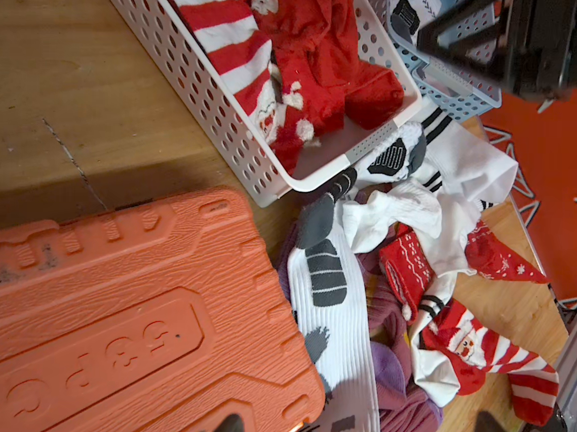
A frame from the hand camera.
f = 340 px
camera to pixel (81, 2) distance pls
33.3 cm
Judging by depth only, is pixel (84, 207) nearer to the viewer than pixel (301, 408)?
no
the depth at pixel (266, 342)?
25.7 cm
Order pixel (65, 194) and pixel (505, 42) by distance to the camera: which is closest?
pixel (505, 42)
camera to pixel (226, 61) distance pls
28.1 cm
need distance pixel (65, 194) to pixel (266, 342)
17.9 cm
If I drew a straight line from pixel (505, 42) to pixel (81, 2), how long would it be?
33.9 cm
